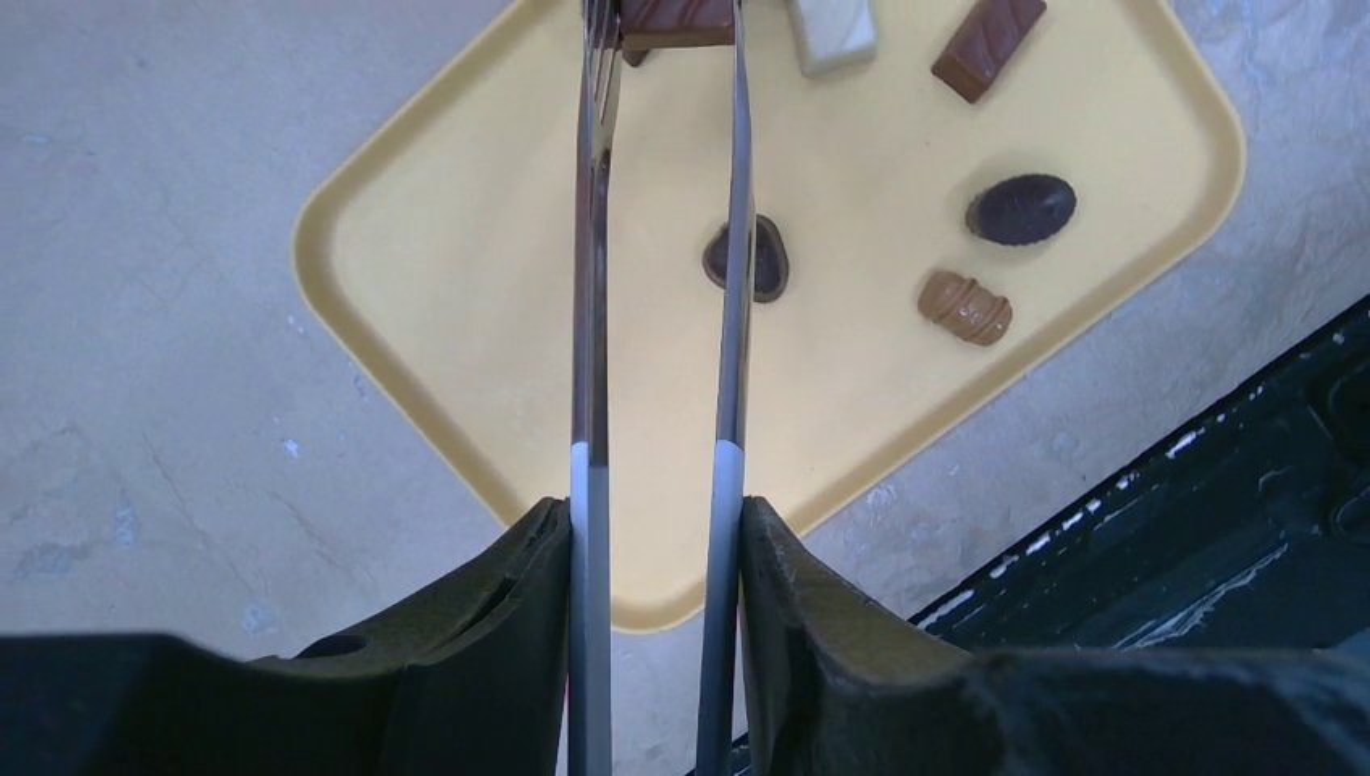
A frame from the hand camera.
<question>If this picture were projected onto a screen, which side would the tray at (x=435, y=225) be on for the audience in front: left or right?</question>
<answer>left</answer>
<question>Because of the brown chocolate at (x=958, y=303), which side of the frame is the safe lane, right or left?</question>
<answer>left</answer>
